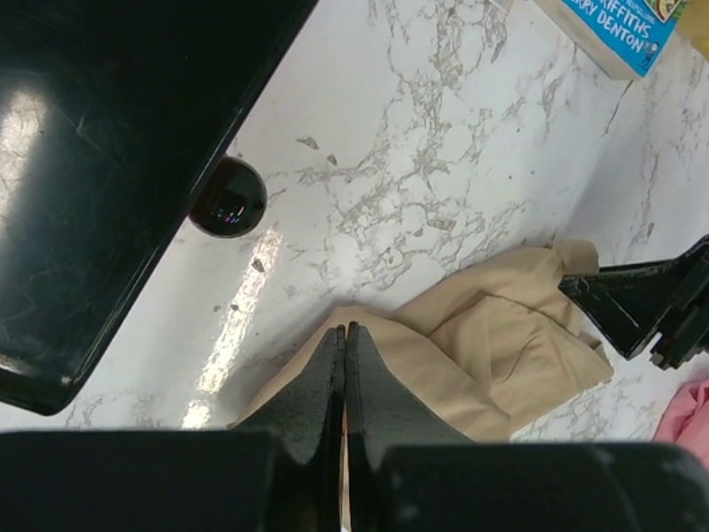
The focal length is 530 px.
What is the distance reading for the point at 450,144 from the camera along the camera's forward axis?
404mm

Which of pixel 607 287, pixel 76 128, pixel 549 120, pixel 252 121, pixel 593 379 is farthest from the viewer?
pixel 593 379

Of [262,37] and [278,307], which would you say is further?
[278,307]

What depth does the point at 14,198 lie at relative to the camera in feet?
0.46

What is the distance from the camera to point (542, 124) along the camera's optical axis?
1.417 ft

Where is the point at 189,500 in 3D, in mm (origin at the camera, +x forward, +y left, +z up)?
(31, 10, -14)

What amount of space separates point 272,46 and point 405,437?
0.12 metres

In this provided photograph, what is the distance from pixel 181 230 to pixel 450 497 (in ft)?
1.10

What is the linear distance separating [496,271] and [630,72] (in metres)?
0.19

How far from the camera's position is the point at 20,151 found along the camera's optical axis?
0.456 feet

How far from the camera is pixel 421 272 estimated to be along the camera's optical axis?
425 mm

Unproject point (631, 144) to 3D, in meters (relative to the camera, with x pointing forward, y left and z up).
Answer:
(0.476, -0.250, 0.110)

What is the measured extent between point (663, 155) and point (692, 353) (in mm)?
226

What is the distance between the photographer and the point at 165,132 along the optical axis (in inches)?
5.96

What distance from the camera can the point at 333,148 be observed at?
0.37m

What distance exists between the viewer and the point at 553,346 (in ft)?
1.54

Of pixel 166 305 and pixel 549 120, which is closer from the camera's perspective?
pixel 166 305

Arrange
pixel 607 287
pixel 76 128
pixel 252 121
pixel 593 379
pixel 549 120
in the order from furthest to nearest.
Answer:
pixel 593 379
pixel 549 120
pixel 607 287
pixel 252 121
pixel 76 128

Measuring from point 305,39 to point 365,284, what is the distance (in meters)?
0.18

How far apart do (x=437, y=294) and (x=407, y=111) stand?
0.15m

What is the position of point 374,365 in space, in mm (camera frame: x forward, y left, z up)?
(112, -4, -21)

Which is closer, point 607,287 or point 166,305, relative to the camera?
point 166,305

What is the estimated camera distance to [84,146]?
0.474 feet
